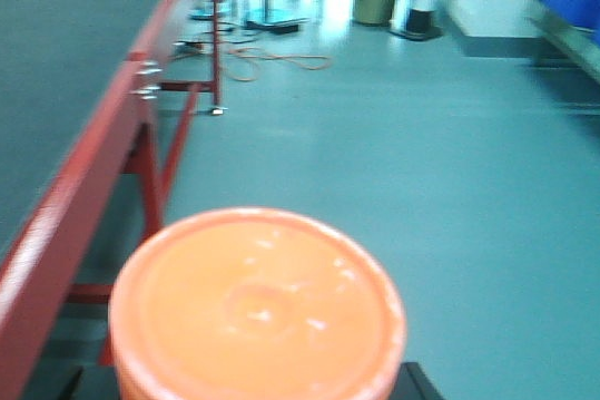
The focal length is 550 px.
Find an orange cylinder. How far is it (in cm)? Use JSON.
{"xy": [258, 325], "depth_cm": 9.1}
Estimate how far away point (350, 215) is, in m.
1.928
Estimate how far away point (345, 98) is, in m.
2.636
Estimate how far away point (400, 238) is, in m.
1.826
